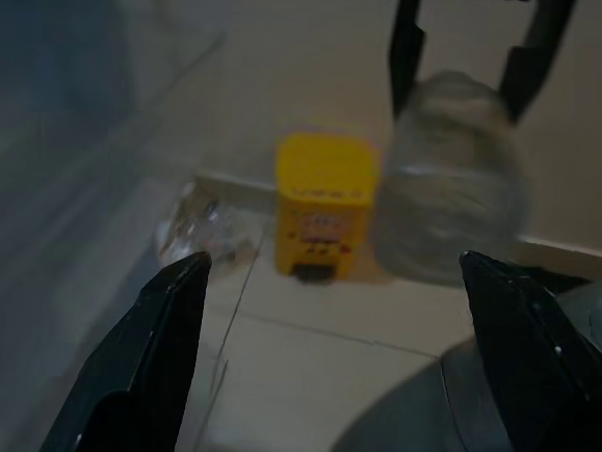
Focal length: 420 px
| less depth (pixel (308, 221) vs pixel (192, 326)) | Pixel (192, 326). |
| pixel (579, 381) depth | 6.7 cm. |
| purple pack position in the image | Not in the image. |
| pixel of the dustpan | Dustpan not visible. |
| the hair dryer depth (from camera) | Can't see any hair dryer. |
| measured depth of the yellow box | 86.4 cm. |
